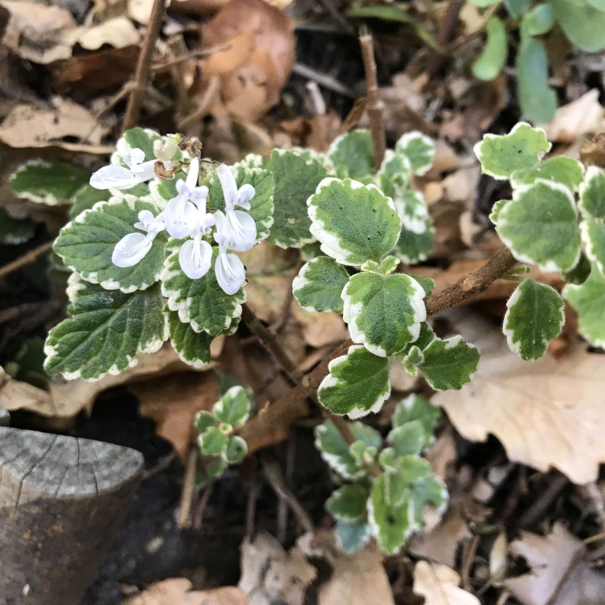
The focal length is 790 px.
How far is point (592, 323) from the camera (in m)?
0.329
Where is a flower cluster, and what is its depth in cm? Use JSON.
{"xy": [188, 221], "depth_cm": 20.1}
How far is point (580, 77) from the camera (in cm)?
42.9
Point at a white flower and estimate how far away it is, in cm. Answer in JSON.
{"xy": [124, 173], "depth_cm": 21.5}
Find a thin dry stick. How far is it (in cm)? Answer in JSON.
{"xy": [373, 101], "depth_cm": 32.4}
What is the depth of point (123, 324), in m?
0.241
